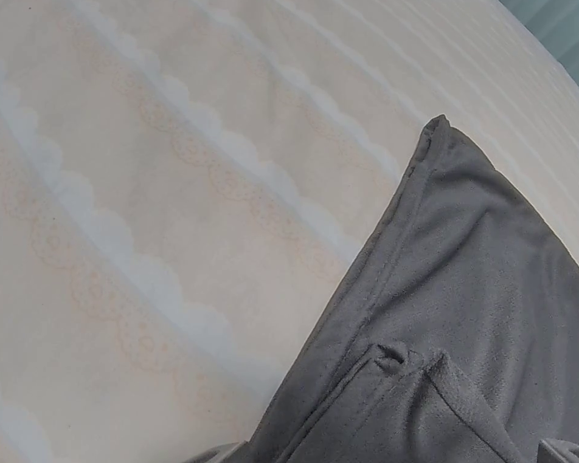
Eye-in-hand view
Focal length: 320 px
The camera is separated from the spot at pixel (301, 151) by 190 mm.
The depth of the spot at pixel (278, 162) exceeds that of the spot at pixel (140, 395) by 71 mm.
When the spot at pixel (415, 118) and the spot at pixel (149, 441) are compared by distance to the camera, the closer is the spot at pixel (149, 441).
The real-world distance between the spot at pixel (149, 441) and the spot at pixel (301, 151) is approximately 161 mm.
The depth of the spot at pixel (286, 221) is 163 mm.
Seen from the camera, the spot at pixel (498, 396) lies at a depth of 137 mm.
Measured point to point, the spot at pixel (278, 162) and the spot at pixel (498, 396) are 184 mm apart.
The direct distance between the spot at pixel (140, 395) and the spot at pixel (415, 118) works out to 262 mm.
